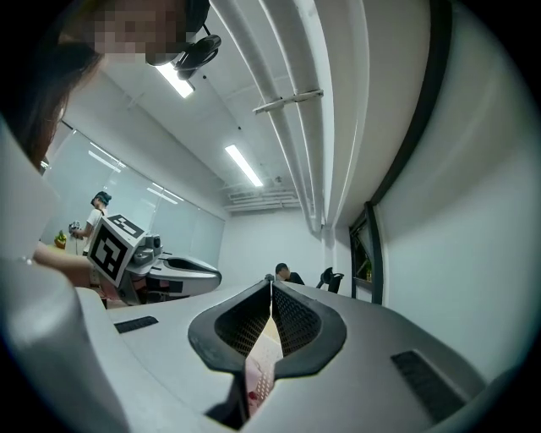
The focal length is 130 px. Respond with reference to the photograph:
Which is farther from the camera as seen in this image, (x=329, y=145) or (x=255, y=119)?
(x=255, y=119)

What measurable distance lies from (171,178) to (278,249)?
126.47 inches

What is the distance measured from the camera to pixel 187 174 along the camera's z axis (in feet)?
9.08

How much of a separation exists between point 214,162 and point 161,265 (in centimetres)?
347.2

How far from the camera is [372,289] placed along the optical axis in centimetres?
95.1

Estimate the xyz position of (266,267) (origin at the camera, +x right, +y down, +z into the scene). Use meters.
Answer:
(-0.132, 1.373, 3.340)

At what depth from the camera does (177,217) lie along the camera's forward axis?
2.55 meters

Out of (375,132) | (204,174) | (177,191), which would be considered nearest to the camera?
(375,132)

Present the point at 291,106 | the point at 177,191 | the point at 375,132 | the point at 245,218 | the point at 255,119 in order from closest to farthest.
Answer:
the point at 375,132 < the point at 291,106 < the point at 255,119 < the point at 177,191 < the point at 245,218

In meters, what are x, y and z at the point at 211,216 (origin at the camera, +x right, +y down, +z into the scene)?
(-1.789, -0.042, 3.602)

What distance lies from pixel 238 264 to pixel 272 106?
12.245 ft

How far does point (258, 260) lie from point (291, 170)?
2.87 metres

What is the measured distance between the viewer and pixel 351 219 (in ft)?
5.76

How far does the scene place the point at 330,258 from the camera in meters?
2.61

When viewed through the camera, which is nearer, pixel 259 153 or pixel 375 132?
pixel 375 132

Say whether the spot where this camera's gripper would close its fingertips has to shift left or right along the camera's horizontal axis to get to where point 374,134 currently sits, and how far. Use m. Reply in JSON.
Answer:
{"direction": "right", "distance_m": 0.578}

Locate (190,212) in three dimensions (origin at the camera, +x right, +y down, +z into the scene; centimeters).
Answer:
(-205.0, -12.2, 290.9)

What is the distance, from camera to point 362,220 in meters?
1.47

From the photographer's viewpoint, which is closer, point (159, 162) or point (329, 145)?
point (329, 145)

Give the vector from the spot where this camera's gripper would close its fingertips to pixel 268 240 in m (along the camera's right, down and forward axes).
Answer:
(-0.083, 0.613, 3.510)

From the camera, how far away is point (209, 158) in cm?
285.0

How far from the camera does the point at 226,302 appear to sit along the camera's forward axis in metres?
0.07

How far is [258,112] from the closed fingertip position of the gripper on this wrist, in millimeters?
901

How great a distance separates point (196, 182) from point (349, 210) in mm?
3483

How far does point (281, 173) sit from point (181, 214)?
262.4 centimetres

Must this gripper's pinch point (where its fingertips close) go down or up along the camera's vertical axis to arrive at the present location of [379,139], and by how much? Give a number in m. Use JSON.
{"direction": "up", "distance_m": 0.511}

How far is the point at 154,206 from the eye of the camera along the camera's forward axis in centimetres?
204.8
